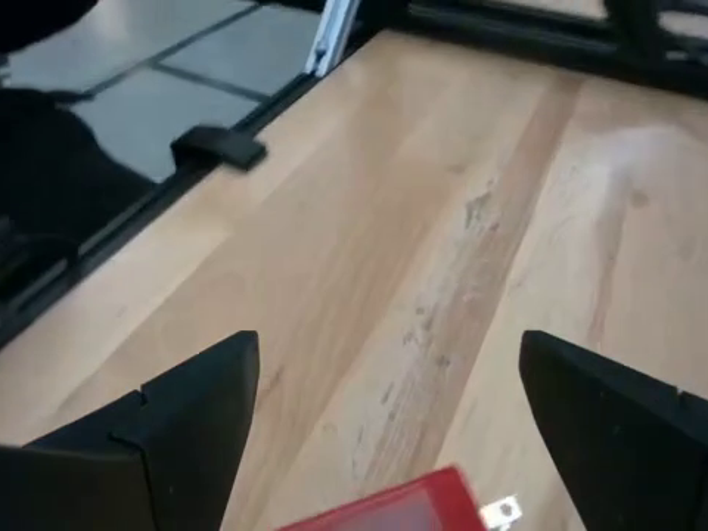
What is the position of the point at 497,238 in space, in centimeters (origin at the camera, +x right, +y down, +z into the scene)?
(7.6, -1.4, 25.7)

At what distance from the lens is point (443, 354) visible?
20.7 centimetres

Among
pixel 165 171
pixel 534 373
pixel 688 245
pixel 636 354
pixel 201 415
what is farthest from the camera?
pixel 165 171

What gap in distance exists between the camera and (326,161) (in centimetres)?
30.1

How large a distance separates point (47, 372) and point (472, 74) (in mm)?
352

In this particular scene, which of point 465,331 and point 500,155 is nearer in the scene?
point 465,331

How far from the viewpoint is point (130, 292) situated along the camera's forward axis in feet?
0.73

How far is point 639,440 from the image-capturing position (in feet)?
0.23

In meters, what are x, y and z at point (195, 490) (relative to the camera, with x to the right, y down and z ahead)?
(-0.024, 0.034, 0.072)

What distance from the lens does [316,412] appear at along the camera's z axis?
0.611 feet

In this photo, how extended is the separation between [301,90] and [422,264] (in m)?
0.19

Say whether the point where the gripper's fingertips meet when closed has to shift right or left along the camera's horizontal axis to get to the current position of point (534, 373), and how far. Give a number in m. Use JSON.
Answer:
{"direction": "right", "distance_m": 0.029}

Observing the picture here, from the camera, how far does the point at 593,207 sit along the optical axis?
10.90 inches

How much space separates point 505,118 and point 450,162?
0.07 meters

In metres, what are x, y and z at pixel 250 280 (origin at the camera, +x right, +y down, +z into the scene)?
(-0.050, 0.008, 0.231)

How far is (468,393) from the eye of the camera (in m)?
0.19

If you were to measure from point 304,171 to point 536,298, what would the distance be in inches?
5.97

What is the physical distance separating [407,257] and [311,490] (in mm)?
122

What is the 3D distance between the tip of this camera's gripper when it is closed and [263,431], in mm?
93

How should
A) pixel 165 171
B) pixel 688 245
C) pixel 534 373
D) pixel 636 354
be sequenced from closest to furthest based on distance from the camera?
pixel 534 373
pixel 636 354
pixel 688 245
pixel 165 171

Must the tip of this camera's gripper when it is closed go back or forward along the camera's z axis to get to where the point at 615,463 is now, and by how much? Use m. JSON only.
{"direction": "back", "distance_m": 0.034}

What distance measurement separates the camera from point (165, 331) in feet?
0.69

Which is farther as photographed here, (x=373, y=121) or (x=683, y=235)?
(x=373, y=121)

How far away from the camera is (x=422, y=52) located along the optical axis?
1.346 feet

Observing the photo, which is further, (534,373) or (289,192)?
(289,192)

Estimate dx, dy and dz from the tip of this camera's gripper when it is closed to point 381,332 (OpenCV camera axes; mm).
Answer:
(4, 11, 104)

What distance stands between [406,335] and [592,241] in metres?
0.12
